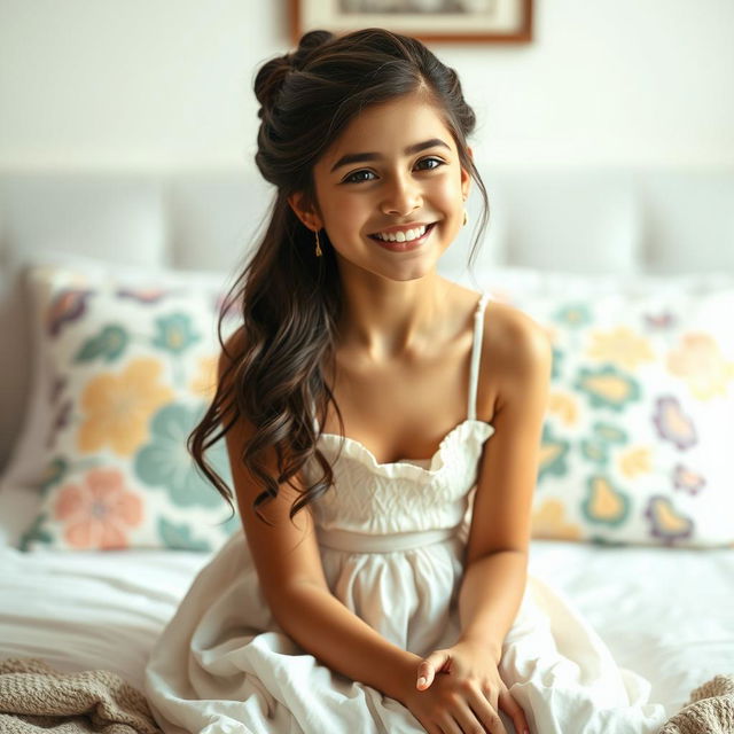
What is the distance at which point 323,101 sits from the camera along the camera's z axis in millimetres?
1159

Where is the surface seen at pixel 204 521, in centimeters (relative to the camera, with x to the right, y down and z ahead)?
(-29, 28, 174)

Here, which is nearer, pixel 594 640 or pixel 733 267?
pixel 594 640

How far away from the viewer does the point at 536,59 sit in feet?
7.24

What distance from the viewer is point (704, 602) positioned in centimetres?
151

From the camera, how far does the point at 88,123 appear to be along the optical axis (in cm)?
225

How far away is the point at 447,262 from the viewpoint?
6.78 feet

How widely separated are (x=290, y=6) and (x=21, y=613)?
143cm

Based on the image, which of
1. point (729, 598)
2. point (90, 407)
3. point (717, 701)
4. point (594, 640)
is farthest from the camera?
point (90, 407)

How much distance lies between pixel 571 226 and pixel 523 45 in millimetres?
438

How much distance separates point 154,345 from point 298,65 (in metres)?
0.77

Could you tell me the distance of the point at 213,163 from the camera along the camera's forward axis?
2270 mm

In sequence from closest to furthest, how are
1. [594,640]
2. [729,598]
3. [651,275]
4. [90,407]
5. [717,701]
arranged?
[717,701], [594,640], [729,598], [90,407], [651,275]

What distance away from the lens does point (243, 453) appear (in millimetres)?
1284

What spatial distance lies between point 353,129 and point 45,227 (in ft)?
3.97

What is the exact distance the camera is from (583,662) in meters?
1.22

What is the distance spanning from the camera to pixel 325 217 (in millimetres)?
1225

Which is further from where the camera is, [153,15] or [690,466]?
[153,15]

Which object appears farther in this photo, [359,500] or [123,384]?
[123,384]

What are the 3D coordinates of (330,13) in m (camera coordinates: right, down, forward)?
(-0.08, -0.79, 2.17)

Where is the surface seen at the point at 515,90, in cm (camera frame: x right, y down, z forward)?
(34, -64, 222)

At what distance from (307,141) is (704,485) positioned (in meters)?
1.00

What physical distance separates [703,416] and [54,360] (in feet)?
4.02
